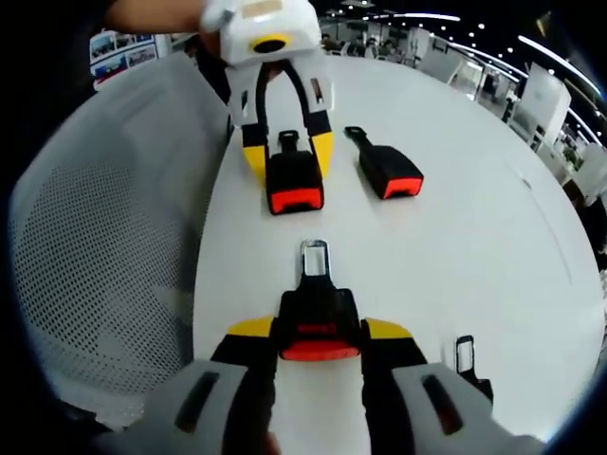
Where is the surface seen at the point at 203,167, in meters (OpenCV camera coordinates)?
(-0.148, -0.091, 0.241)

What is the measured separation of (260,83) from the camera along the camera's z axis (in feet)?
0.482

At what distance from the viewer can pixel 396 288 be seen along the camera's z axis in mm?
143

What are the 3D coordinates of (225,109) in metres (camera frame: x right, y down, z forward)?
(-0.159, -0.232, 0.302)

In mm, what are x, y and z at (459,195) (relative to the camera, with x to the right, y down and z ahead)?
(192, -47, 202)

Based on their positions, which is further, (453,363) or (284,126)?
(284,126)

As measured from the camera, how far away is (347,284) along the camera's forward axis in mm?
147

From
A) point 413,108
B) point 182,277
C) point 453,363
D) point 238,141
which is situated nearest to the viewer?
point 453,363

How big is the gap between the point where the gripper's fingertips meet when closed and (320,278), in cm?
3.3

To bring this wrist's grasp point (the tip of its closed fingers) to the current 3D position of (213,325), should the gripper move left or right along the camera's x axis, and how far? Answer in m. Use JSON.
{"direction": "left", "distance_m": 0.077}

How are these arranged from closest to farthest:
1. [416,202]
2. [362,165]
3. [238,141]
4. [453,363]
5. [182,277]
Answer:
[453,363], [182,277], [416,202], [362,165], [238,141]

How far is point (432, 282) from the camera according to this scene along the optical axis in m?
0.144

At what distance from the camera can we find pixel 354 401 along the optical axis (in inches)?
3.83

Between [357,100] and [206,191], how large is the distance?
36.6cm

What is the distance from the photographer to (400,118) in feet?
1.048

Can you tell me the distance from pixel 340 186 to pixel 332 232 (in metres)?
0.060

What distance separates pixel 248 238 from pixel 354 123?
0.257 meters

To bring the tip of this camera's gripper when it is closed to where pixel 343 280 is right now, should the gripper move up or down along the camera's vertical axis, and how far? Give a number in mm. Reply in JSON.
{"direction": "up", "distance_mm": 26}

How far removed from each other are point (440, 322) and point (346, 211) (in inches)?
5.15

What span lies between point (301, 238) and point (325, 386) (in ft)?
0.391

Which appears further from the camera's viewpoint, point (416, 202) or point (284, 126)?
point (284, 126)

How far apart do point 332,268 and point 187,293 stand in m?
0.135

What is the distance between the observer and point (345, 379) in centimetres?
10.8

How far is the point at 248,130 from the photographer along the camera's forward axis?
0.557ft

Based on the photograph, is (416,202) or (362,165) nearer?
(416,202)

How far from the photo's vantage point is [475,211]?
187mm

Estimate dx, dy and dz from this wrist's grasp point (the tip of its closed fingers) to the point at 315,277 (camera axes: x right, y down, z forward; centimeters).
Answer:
(0.0, -3.0, 1.5)
